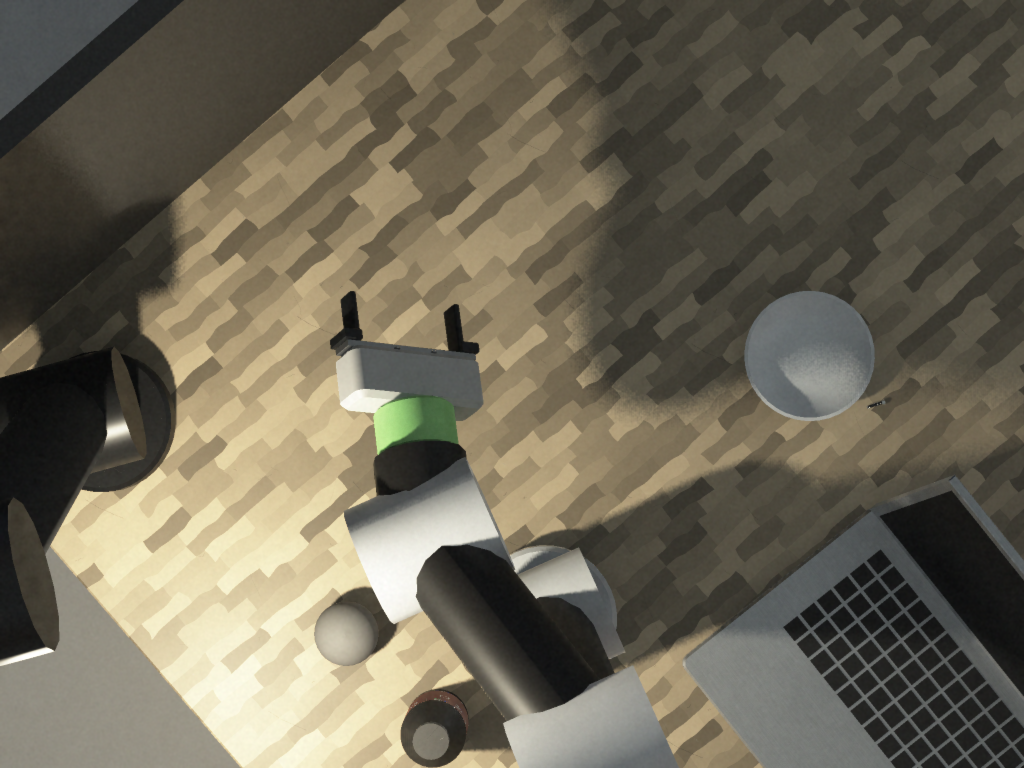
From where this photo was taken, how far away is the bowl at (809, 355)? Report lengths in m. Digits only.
2.13
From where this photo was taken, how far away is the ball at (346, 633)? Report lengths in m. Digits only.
2.07
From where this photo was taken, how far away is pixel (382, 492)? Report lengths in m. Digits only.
1.87
